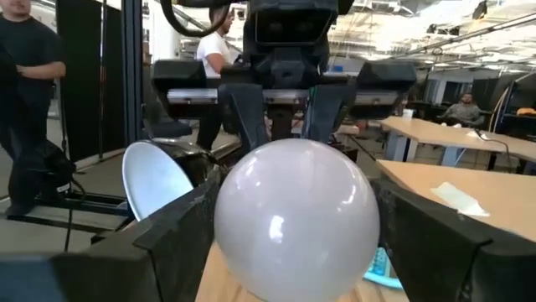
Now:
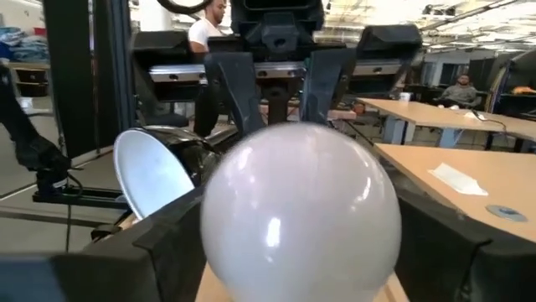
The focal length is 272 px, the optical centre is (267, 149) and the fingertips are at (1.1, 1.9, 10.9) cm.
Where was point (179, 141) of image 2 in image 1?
[185, 154]
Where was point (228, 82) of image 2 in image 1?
[238, 109]
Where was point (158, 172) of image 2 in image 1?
[164, 182]
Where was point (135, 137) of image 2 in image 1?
[143, 148]
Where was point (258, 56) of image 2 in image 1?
[266, 84]
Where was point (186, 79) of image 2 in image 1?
[198, 101]
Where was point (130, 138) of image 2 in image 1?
[138, 150]
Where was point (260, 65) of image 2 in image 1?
[268, 91]
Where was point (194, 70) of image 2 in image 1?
[207, 94]
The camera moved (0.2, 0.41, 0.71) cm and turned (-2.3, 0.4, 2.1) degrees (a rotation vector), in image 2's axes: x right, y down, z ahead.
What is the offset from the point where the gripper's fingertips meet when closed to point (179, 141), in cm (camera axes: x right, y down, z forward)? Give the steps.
Match in image 1: (185, 154)
Lens distortion: small
Corrected for the turn = (185, 154) rotated by (2.3, -0.4, -2.1) degrees = (183, 146)
Parallax in y = 146 - 141 = 5 px, too small to triangulate
Depth ~ 24.0 cm
Right of the camera = (x - centre x) * depth / focal length = (179 - 267) * 24.0 / 272 = -7.8 cm
Down from the camera = (y - centre y) * depth / focal length = (141 - 149) * 24.0 / 272 = -0.7 cm
Offset = (right, down, depth) - fingertips = (-7.8, -0.7, 24.0) - (1.1, 1.9, 10.9) = (-8.9, -2.6, 13.1) cm
Would the fingertips close on that exact spot? no
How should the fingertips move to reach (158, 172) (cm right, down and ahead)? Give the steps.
Match in image 1: (164, 182)
Lens distortion: small
Corrected for the turn = (164, 182) rotated by (2.3, -0.4, -2.1) degrees = (163, 175)
Parallax in x = 163 - 158 = 5 px, too small to triangulate
Depth ~ 29.9 cm
Right of the camera = (x - centre x) * depth / focal length = (158 - 267) * 29.9 / 272 = -12.0 cm
Down from the camera = (y - centre y) * depth / focal length = (172 - 149) * 29.9 / 272 = 2.5 cm
Offset = (right, down, depth) - fingertips = (-12.0, 2.5, 29.9) - (1.1, 1.9, 10.9) = (-13.1, 0.6, 19.0) cm
Would the fingertips close on that exact spot? no
